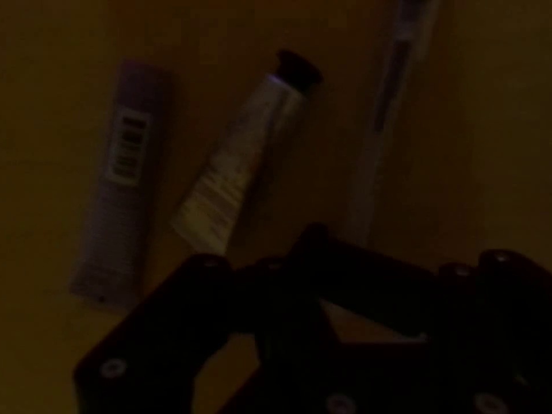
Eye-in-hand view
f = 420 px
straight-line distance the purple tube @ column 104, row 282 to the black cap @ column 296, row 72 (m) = 0.107
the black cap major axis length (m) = 0.015
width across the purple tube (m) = 0.021
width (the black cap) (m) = 0.010
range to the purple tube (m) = 0.165
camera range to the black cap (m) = 0.144
